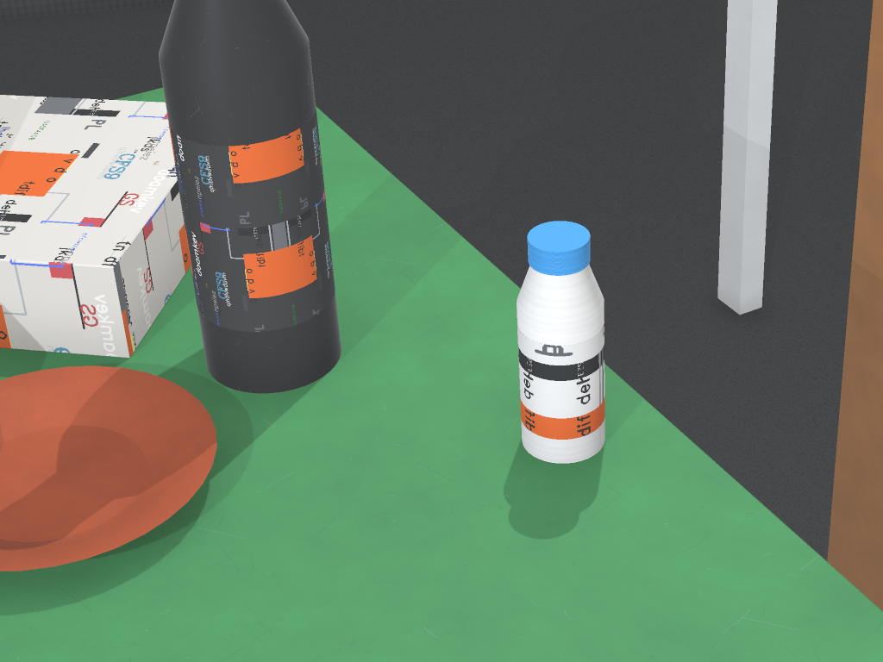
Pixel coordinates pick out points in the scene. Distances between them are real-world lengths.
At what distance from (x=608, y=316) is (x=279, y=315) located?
69.58 inches

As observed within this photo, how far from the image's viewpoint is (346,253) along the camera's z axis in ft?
3.514

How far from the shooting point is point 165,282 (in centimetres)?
103.0

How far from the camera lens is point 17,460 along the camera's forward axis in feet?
2.957

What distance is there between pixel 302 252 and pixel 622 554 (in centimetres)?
23.4

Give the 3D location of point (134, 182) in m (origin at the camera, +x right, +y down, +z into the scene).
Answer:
(-0.182, -0.088, 1.036)

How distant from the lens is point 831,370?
250.4cm

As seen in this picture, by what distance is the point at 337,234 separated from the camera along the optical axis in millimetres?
1092

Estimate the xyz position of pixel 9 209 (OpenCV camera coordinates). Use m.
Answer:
(-0.252, -0.071, 1.015)

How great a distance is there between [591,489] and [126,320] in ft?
0.945

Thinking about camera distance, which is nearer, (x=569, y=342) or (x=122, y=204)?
(x=569, y=342)

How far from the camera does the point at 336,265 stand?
1.059 metres

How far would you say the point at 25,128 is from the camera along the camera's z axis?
1.107 meters

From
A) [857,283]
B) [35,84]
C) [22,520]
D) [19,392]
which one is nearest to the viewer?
[22,520]

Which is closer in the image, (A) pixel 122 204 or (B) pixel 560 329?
(B) pixel 560 329

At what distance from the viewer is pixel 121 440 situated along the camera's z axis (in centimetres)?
91.2

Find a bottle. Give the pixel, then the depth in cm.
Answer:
(560, 346), 84.2 cm

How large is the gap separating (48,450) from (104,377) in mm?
55
